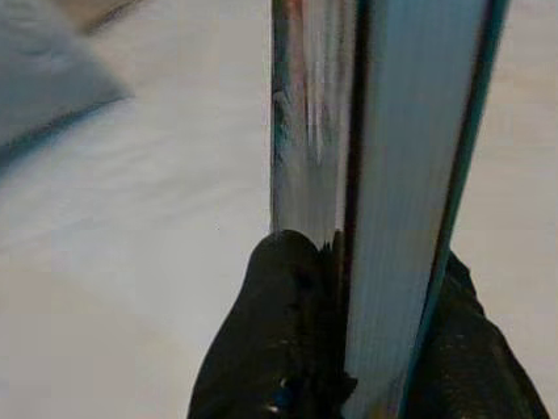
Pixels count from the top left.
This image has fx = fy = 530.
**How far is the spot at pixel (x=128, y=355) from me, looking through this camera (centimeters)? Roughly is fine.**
about 29 cm

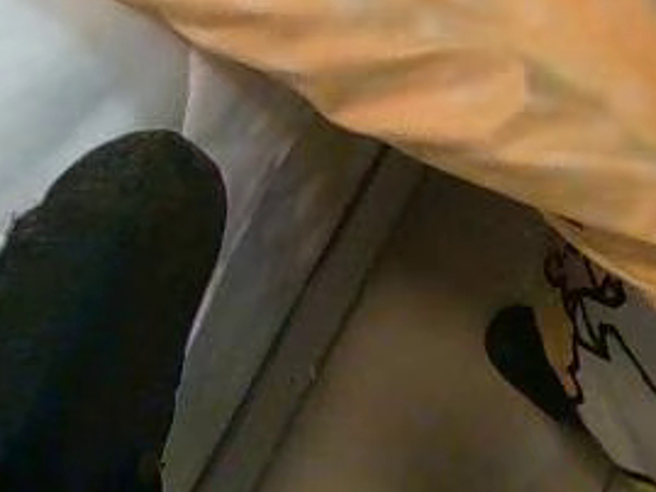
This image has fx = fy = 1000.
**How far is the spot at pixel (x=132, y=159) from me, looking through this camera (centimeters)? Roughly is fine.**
about 9 cm

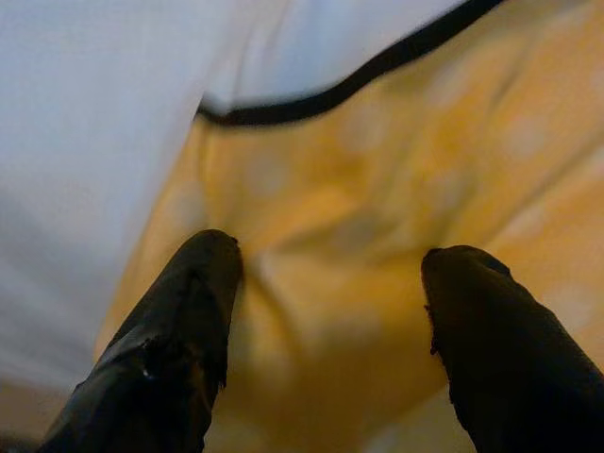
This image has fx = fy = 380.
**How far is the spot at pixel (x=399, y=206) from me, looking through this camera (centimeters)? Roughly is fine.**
about 10 cm

